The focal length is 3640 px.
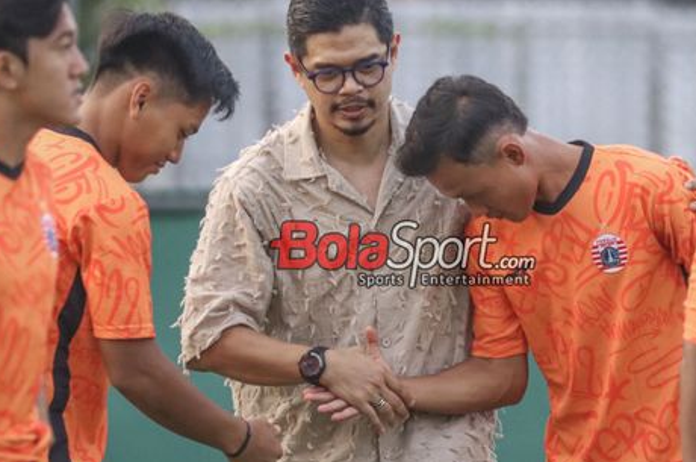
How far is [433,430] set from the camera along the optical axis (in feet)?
30.0

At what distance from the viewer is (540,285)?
346 inches

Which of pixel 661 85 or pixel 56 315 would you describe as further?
pixel 661 85

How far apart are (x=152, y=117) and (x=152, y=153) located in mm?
93

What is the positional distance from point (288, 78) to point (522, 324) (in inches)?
295

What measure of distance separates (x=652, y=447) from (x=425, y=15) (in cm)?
1148

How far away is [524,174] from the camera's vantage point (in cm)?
864

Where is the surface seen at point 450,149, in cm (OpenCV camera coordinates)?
(24, -19, 856)

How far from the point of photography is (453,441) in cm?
918

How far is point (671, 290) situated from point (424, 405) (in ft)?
2.29

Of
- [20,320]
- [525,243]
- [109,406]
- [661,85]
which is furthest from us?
[661,85]

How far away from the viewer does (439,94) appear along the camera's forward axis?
8748 mm

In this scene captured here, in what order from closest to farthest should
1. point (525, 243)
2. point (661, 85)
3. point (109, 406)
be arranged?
point (525, 243), point (109, 406), point (661, 85)

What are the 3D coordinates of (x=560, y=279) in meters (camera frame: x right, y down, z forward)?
(0.51, 0.12, 8.73)

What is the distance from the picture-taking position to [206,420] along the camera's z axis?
28.0 ft

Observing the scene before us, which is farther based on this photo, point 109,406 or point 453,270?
point 109,406

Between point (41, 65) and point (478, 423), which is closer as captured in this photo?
point (41, 65)

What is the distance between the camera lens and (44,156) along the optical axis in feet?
27.0

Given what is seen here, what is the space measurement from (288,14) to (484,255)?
0.80 meters

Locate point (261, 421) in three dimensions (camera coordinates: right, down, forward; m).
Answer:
(-0.21, 0.46, 8.81)

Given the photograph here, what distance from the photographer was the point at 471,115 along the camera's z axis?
863 centimetres

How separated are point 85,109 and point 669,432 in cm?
159

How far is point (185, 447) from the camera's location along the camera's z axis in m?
11.8
